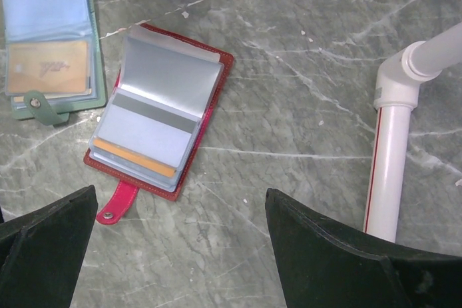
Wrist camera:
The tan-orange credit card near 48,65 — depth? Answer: 30.1 centimeters.
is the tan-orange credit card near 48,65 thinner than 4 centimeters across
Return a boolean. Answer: False
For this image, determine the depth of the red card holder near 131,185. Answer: 29.6 centimeters.
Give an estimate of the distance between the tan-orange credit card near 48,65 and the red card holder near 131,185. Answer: 15.3 centimeters.
